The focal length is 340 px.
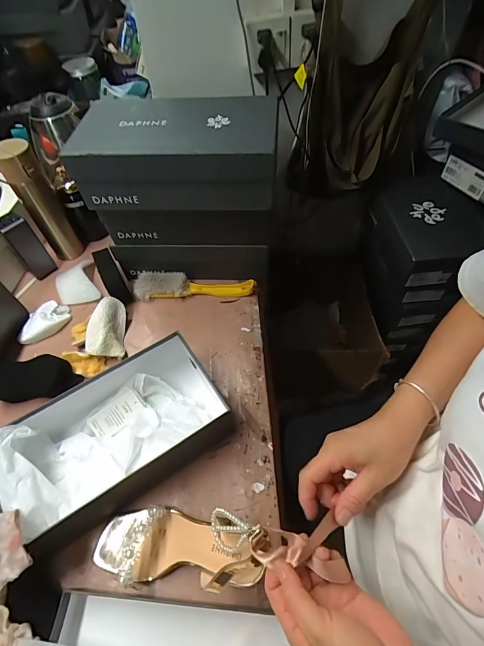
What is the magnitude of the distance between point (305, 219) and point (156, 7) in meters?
0.538

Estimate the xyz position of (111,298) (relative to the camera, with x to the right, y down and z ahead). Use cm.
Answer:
(-23.7, -4.4, 62.3)

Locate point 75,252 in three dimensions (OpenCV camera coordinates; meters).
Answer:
(-0.368, -0.155, 0.760)

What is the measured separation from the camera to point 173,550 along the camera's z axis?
420mm

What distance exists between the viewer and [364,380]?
1009 millimetres

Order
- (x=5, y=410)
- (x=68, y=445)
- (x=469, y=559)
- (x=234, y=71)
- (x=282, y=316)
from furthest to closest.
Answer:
(x=282, y=316) > (x=234, y=71) > (x=5, y=410) > (x=68, y=445) > (x=469, y=559)

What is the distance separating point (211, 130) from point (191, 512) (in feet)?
1.759

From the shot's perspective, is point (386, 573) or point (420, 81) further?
point (420, 81)

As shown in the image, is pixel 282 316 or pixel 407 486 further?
pixel 282 316

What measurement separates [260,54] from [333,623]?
85.6 centimetres

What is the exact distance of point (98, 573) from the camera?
0.436m

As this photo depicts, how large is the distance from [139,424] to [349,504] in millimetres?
303

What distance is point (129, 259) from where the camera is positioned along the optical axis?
0.670 metres

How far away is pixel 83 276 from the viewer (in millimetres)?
678

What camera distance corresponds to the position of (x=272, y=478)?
48.8 cm

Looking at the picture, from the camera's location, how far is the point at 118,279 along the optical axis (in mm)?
691

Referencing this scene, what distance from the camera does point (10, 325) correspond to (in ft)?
2.071

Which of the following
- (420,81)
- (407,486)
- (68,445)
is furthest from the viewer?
(420,81)

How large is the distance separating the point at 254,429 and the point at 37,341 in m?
0.428

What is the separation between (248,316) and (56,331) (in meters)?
0.357

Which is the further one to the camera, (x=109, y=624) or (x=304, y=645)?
(x=109, y=624)

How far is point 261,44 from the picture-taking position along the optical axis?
66.1 cm

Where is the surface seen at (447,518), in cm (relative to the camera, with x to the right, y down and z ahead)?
(16.1, 15.3, 26.9)
